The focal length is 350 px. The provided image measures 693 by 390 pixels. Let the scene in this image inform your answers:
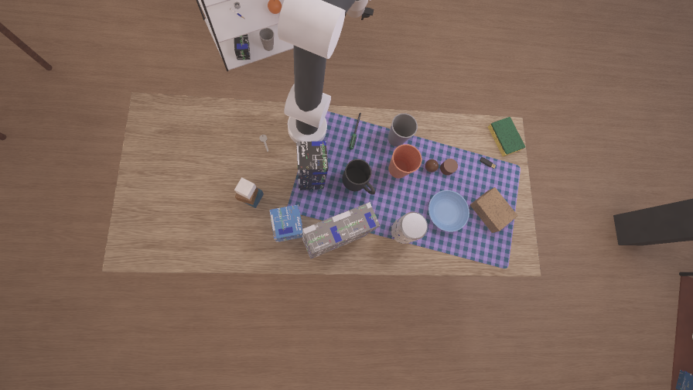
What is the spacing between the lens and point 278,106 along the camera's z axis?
1.072 meters

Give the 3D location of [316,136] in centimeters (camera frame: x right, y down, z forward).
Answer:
(-8.6, -16.9, 102.3)

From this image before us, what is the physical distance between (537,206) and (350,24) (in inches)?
54.51

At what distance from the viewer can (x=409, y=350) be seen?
5.192 ft

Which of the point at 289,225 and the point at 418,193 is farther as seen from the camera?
the point at 418,193

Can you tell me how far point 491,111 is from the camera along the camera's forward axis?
1918 millimetres

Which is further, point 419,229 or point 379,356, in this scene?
point 379,356

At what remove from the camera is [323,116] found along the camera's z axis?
92.7 centimetres

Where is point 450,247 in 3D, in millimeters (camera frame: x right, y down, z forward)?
(302, 152, 1031)

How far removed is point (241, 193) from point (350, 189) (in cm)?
31.0

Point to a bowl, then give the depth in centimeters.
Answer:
[448, 210], 105.2 centimeters

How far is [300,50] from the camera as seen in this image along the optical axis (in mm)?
665

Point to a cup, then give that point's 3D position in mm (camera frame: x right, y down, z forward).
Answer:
(403, 128), at (172, -200, 1070)

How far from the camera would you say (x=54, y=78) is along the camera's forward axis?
1.677 meters

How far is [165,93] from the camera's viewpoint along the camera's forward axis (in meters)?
1.725

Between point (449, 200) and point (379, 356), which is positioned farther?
point (379, 356)

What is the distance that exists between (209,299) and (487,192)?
1209 mm

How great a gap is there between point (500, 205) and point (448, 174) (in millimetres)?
172

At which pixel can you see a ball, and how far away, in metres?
[431, 165], 1.042 metres

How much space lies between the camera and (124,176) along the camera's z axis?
38.21 inches
